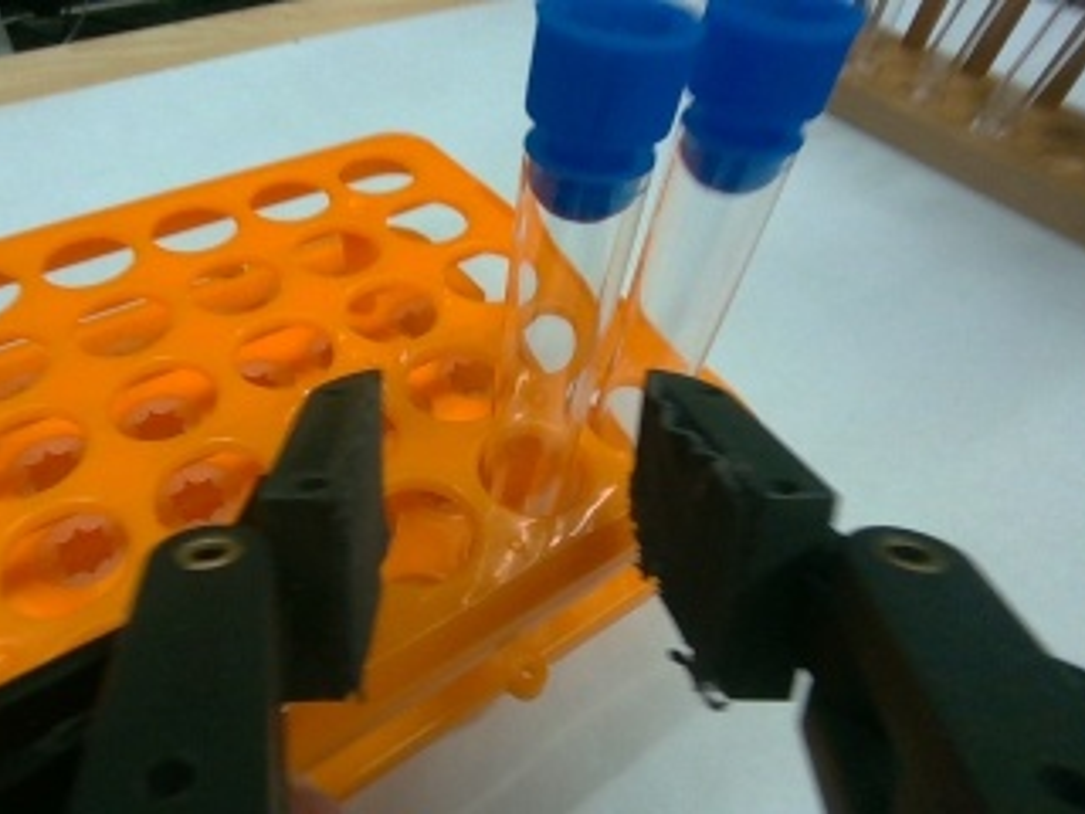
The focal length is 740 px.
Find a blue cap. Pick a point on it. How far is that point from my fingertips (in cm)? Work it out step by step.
Where the fingertips would meet: pixel (507, 457), depth ≈ 11.4 cm
Blue cap: pixel (612, 42), depth ≈ 6.6 cm
Forward = object depth - fingertip depth = 6.6 - 11.4 = -4.8 cm
Right of the fingertips ≈ 0.6 cm
Down from the fingertips ≈ -4.0 cm
Distance = √(forward² + right² + down²) = √((-4.8)² + 0.6² + (-4.0)²) = 6.3 cm
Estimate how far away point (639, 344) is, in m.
0.102
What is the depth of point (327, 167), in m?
0.176
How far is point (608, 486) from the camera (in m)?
0.103
